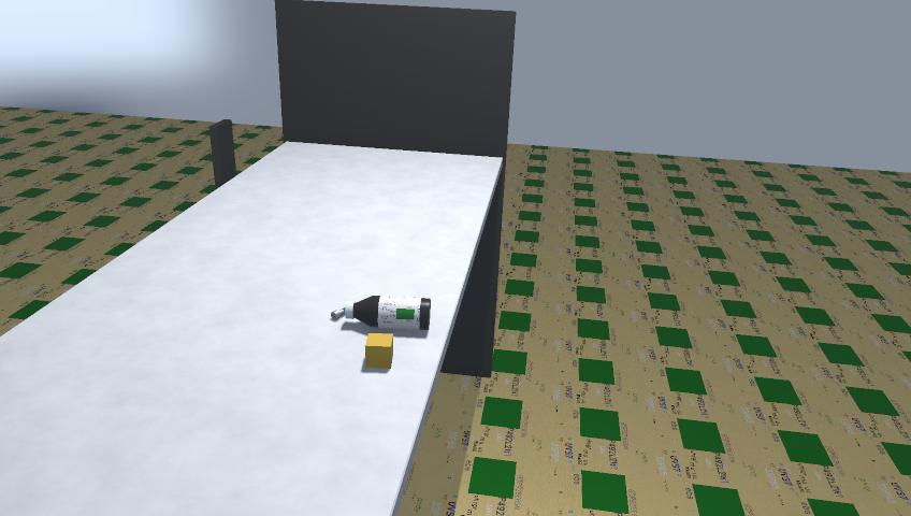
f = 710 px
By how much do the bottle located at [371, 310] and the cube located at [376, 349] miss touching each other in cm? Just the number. 6.7
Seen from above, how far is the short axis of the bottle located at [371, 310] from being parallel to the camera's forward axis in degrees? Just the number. 2
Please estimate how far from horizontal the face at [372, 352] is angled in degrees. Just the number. 89
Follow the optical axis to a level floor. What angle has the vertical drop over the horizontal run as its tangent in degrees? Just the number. 24
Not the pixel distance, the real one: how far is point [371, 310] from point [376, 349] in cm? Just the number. 11.4
